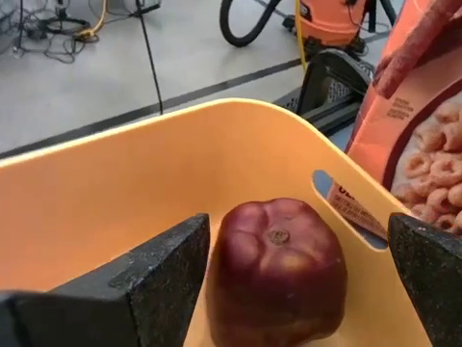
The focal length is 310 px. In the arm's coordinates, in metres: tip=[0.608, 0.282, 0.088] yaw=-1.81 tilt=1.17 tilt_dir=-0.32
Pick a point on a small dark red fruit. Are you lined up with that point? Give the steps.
Small dark red fruit: pixel (277, 273)
Going straight down, the gripper lands at: (303, 231)
Offset right in the image ≈ -0.009 m
Offset up in the image ≈ -0.015 m
Image right, in the arm's axes = (cos(yaw), sin(yaw)) = (cos(-1.81), sin(-1.81)) = (-0.237, -0.972)
Image up, in the arm's axes = (-sin(yaw), cos(yaw)) = (0.972, -0.237)
Move = offset right × image right + offset up × image up = -0.009 × (-0.237, -0.972) + (-0.015) × (0.972, -0.237) = (-0.012, 0.012) m
New position = tip + move = (0.608, 0.282) + (-0.012, 0.012) = (0.596, 0.294) m
Length of the move = √((-0.012)² + 0.012²) = 0.017 m
Lined up (within 0.02 m)? 0.017 < 0.02, so yes
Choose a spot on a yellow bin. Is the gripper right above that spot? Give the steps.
Yellow bin: pixel (111, 186)
Going straight down, the gripper lands at: (303, 231)
Offset right in the image ≈ -0.077 m
Offset up in the image ≈ 0.025 m
Image right, in the arm's axes = (cos(yaw), sin(yaw)) = (cos(-1.81), sin(-1.81)) = (-0.237, -0.972)
Image up, in the arm's axes = (-sin(yaw), cos(yaw)) = (0.972, -0.237)
Move = offset right × image right + offset up × image up = -0.077 × (-0.237, -0.972) + 0.025 × (0.972, -0.237) = (0.043, 0.069) m
New position = tip + move = (0.608, 0.282) + (0.043, 0.069) = (0.651, 0.351) m
Length of the move = √(0.043² + 0.069²) = 0.081 m
Lined up (within 0.02 m)? 0.081 ≥ 0.02, so no
